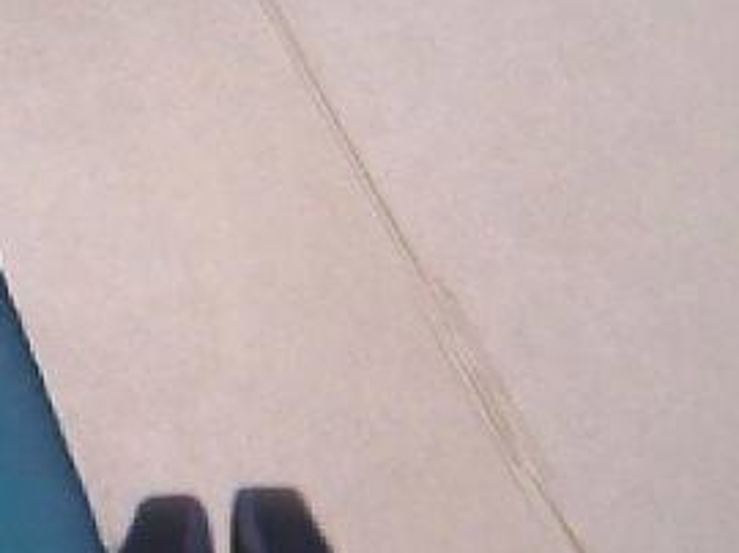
Query: Quick one: depth of the scored creases at pixel (436, 291) (centimetres)? Number only.
Result: 34.0
Query: Quick one: depth of the surface at (455, 149) (centimetres)? Number only.
Result: 35.6
Query: Quick one: depth of the surface at (160, 53) (centimetres)? Number only.
Result: 35.8
Query: Quick one: depth of the surface at (494, 102) (centimetres)? Number only.
Result: 36.2
Query: Quick one: depth of the surface at (732, 171) (centimetres)? Number only.
Result: 36.0
